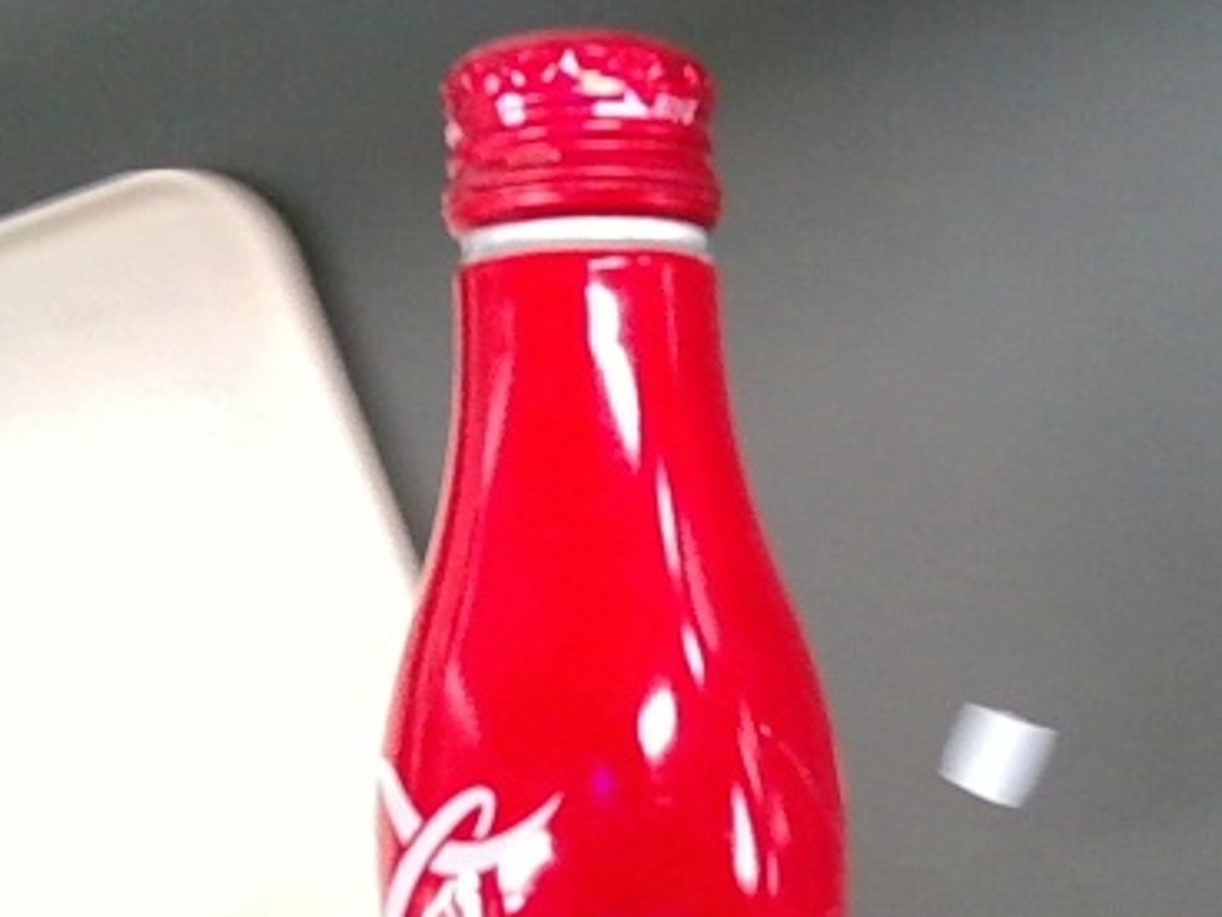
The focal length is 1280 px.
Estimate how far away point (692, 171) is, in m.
0.12
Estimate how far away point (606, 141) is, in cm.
12.0
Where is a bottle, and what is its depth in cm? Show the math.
Location: (615, 832)
Endpoints: (390, 730), (828, 730)
Size in pixels = 828 - 390 = 438 px
True size ≈ 4.4 cm
Depth = focal length * true size / size in pixels = 1280 * 4.4 / 438 = 12.9 cm
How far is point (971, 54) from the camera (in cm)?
37.8
